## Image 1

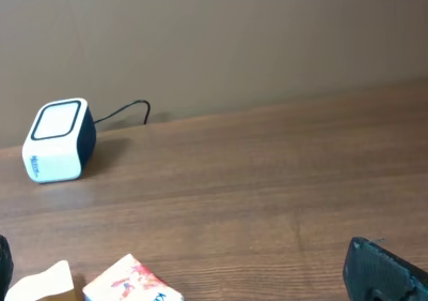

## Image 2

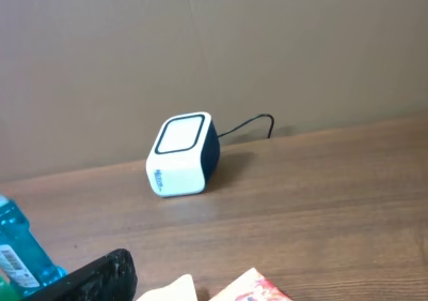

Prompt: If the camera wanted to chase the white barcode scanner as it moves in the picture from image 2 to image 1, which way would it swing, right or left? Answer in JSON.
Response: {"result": "left"}

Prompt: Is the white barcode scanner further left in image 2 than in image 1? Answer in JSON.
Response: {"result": "no"}

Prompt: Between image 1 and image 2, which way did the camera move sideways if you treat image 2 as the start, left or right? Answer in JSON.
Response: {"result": "right"}

